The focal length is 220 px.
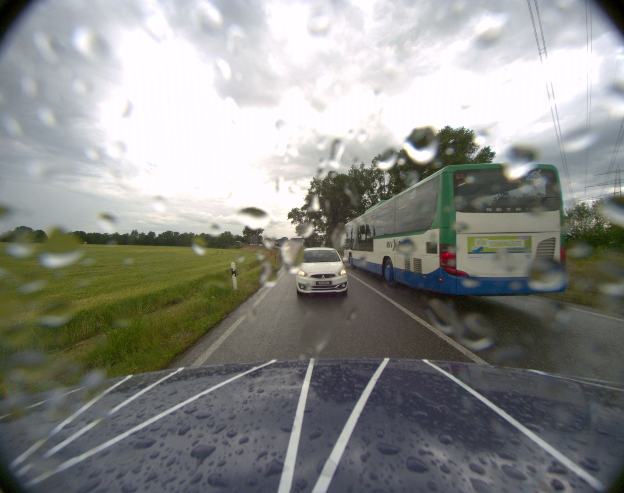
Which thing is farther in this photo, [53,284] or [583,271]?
[53,284]

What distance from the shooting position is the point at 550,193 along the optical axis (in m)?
3.15

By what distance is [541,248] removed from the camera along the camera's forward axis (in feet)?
10.1

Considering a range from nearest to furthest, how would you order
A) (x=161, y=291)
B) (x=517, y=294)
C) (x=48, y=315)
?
(x=517, y=294), (x=48, y=315), (x=161, y=291)

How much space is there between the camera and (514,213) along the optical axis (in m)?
3.05

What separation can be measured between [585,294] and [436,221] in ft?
8.83

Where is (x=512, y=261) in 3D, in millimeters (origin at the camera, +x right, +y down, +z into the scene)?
(2800, 169, 3084)

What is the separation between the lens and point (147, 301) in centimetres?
835

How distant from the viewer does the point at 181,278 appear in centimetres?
1484

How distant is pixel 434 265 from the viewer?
15.4 feet

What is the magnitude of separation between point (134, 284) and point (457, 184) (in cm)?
1552

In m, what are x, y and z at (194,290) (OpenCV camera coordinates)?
(-6.29, 2.18, 11.61)

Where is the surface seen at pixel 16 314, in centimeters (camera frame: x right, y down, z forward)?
(-925, 205, 683)

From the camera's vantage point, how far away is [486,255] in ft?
10.9

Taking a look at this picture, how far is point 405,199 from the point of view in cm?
613

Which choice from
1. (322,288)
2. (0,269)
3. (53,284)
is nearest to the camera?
(322,288)

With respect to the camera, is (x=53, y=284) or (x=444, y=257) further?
(x=53, y=284)

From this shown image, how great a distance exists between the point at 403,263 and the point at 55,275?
2254 centimetres

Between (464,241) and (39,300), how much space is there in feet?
49.1

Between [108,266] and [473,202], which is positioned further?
[108,266]

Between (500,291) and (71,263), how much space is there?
123ft

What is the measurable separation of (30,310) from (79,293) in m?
2.89

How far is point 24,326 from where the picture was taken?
18.6ft
